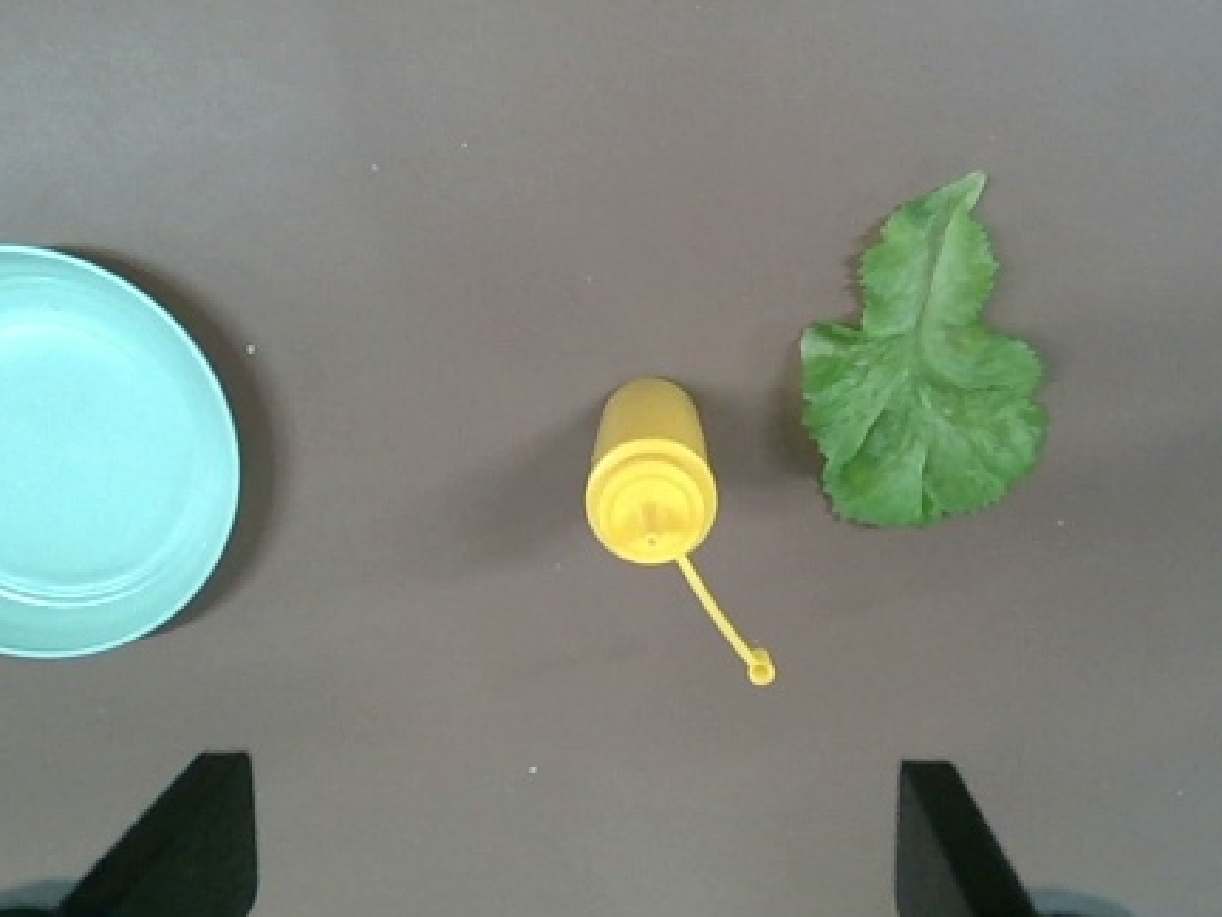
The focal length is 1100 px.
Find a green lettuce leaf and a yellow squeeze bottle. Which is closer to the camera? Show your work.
Green lettuce leaf: at (920, 377), depth ≈ 52.0 cm
Yellow squeeze bottle: at (652, 468), depth ≈ 38.7 cm
Compare the depths: 38.7 < 52.0
Closer: yellow squeeze bottle
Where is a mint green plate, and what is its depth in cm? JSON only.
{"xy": [26, 451], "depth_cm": 52.5}
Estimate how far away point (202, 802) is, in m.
0.13
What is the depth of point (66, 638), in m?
0.53
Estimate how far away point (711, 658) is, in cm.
55.7
